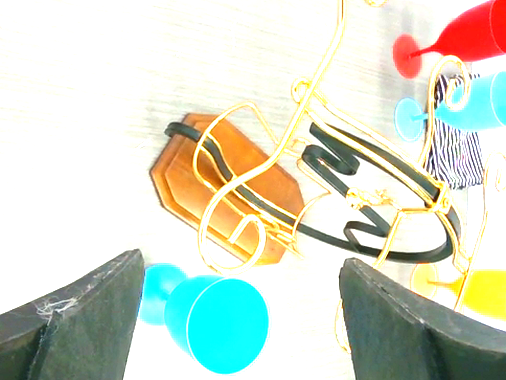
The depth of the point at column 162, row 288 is 47 cm.
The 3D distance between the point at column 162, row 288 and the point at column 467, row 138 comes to 65 cm.
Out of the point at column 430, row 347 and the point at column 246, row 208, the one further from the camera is the point at column 246, row 208.
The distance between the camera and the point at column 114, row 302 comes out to 11 cm.
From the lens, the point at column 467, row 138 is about 79 cm away.
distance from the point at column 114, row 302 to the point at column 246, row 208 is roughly 42 cm
